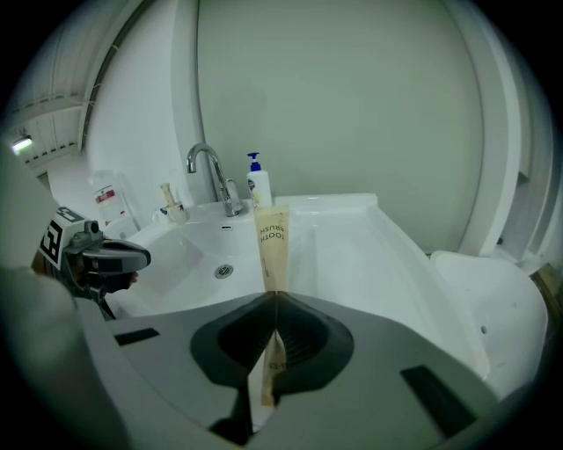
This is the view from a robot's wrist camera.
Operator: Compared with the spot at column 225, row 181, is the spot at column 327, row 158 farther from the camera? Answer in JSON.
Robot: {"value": true}
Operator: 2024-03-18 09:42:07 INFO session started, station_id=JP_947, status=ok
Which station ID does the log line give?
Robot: JP_947
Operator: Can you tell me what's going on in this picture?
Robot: A gripper holds a tan toothbrush packet in front of a white sink with a chrome faucet and a pump bottle, while another gripper device is visible at the left.
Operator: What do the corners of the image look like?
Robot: Dark, with a rounded fisheye vignette
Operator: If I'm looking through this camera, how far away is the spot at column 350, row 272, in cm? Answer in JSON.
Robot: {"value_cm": 20.7}
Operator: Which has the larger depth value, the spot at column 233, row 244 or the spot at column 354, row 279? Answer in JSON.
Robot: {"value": "spot at column 233, row 244"}
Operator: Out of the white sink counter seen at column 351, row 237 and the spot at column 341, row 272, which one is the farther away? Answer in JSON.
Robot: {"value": "white sink counter seen at column 351, row 237"}
